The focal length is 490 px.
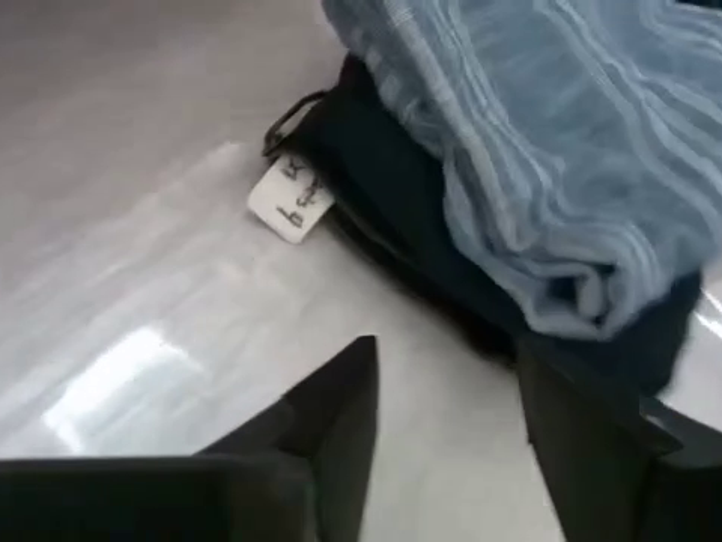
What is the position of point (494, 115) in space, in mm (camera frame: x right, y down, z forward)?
(63, -73, 225)

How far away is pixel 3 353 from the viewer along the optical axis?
0.674 ft

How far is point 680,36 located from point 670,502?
36.2cm

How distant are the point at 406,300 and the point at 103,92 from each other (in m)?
0.190

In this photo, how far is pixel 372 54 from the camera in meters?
0.226

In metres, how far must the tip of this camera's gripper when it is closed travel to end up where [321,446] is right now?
0.053

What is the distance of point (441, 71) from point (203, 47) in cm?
15.4

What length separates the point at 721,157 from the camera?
250 mm

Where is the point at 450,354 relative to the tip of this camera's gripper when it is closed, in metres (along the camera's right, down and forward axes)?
(0.030, 0.026, 0.156)

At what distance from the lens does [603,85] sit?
264 mm

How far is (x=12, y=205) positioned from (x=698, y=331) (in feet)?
1.378

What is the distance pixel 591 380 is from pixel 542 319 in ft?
0.498

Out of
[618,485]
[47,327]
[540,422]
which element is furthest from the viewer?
[47,327]

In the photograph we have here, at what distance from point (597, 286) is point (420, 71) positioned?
0.123 metres

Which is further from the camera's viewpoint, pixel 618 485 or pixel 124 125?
pixel 124 125

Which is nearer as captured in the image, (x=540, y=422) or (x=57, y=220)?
(x=540, y=422)

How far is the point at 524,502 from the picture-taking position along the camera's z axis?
0.804 ft

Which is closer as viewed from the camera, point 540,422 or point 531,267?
point 540,422

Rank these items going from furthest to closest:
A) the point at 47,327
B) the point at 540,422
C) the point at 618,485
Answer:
1. the point at 47,327
2. the point at 540,422
3. the point at 618,485

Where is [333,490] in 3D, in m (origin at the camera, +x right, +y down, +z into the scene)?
(-0.004, 0.029, 0.065)

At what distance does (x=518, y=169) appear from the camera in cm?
22.3

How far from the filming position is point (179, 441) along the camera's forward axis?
212mm

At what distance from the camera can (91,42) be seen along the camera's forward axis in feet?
0.875

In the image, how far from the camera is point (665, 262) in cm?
22.2

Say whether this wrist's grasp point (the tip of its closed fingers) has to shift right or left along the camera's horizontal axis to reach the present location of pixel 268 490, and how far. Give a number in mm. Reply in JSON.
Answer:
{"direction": "left", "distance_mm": 28}

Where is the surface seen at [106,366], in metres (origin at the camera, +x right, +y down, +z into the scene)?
(-0.107, 0.040, 0.214)

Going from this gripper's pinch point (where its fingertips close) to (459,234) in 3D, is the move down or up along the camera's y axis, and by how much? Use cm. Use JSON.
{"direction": "up", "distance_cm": 3.8}
